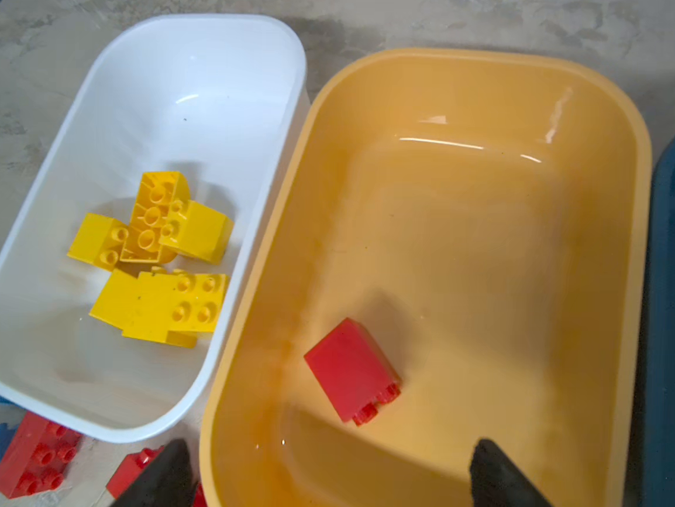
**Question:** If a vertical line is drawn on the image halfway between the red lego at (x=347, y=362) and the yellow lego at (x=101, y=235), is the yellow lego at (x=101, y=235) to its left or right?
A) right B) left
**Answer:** B

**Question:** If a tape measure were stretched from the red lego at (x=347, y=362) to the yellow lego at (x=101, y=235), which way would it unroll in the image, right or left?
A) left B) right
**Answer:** A

